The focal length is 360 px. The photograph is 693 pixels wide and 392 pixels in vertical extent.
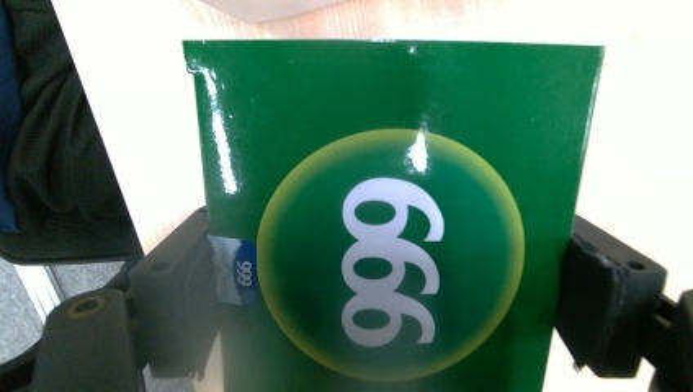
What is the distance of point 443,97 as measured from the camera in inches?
2.60

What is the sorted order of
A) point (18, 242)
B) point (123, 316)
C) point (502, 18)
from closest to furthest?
point (123, 316)
point (502, 18)
point (18, 242)

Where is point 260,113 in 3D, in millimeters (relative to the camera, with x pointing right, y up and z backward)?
(-16, 16, -69)

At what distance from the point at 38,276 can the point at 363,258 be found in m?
1.307

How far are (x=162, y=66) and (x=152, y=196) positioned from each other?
7.6cm

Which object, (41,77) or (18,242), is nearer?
(41,77)

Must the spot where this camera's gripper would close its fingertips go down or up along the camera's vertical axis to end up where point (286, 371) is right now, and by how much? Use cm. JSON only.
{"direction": "down", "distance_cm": 3.4}

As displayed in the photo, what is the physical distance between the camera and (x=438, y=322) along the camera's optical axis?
7.7 centimetres

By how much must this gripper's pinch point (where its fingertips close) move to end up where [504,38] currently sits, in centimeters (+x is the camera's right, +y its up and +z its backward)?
(7.2, 8.7, -6.8)

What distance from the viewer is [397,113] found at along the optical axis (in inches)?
2.64

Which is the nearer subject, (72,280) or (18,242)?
(18,242)

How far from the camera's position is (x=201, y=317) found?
0.074 m

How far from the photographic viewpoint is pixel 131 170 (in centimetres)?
21.0

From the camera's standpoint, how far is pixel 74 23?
190 millimetres

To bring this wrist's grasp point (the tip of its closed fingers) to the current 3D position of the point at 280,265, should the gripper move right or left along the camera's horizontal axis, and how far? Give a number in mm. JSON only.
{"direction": "left", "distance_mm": 23}

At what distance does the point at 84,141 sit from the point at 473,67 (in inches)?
12.15

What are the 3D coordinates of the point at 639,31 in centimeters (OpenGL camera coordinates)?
(14.6, 8.1, -17.5)

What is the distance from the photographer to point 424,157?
69 millimetres

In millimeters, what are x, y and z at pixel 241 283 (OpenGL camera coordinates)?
(-23, -19, -78)

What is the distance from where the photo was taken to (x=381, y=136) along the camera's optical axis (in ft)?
0.224

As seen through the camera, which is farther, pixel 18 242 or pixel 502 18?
pixel 18 242

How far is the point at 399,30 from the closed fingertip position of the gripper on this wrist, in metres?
0.117

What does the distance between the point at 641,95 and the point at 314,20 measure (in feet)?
0.570

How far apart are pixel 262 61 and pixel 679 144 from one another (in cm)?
22.8

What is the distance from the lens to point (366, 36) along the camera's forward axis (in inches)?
7.29

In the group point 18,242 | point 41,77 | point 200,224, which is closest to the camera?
point 200,224

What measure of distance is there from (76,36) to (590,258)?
0.251 meters
